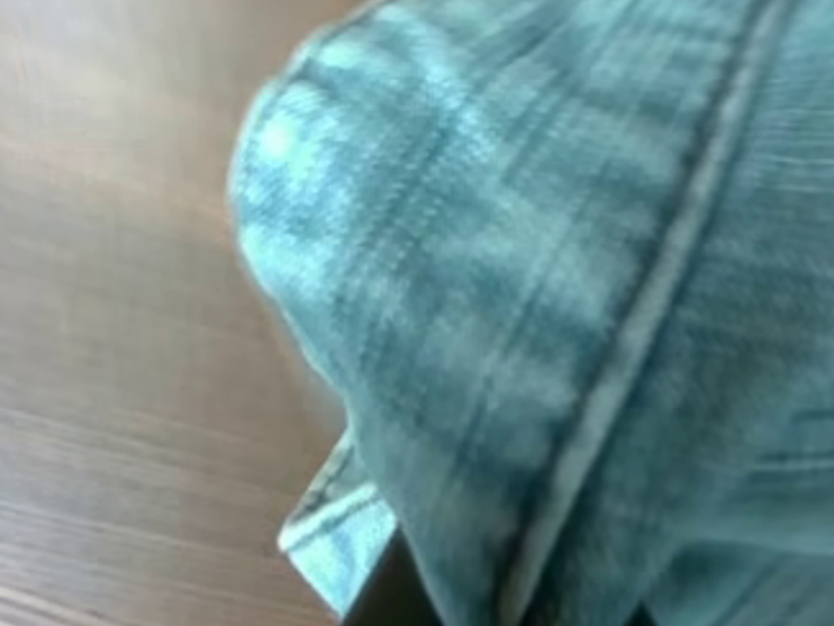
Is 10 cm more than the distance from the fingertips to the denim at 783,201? no
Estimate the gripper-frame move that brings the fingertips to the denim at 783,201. right 8.6 cm, down 3.9 cm, forward 16.7 cm
